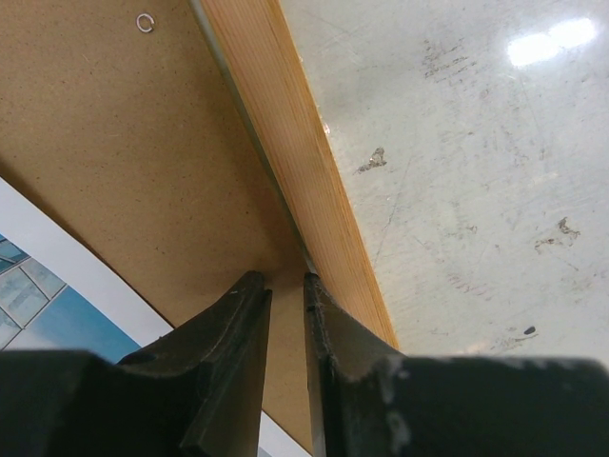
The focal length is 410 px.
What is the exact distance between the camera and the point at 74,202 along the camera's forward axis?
0.413 feet

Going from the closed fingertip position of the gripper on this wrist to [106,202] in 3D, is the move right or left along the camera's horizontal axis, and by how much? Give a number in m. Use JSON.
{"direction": "left", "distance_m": 0.055}

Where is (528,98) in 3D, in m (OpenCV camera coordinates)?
(0.079, -0.046, 0.147)

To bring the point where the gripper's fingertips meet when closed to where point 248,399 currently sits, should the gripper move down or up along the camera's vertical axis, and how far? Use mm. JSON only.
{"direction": "down", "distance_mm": 23}

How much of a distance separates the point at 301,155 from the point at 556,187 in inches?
4.25

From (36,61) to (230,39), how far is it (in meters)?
0.052

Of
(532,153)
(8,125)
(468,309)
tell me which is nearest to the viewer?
(8,125)

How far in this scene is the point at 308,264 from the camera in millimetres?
154

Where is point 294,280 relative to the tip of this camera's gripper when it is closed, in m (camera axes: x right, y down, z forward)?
(0.004, 0.001, 0.008)

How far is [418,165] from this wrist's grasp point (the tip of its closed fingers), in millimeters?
64

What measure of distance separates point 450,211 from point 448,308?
49mm

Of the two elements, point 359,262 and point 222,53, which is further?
point 359,262

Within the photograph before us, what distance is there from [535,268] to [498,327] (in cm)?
3.3

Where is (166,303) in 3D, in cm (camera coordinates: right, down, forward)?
(-5.0, 2.7, 14.9)

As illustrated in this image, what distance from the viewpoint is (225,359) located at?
74 mm

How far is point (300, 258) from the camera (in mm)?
154

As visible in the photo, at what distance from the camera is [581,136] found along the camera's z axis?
158 mm

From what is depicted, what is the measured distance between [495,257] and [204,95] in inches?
5.28

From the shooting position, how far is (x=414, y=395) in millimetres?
31

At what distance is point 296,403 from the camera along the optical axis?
0.614ft

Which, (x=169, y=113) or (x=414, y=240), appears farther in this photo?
(x=414, y=240)

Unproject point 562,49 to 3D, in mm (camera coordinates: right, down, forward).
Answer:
(88, -61, 141)

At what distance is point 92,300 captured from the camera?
141 mm

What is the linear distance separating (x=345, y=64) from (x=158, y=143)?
6.3cm

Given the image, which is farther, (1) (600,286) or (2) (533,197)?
(1) (600,286)

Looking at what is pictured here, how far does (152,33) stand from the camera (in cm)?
11.1

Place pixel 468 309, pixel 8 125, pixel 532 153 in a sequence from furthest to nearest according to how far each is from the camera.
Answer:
pixel 468 309
pixel 532 153
pixel 8 125
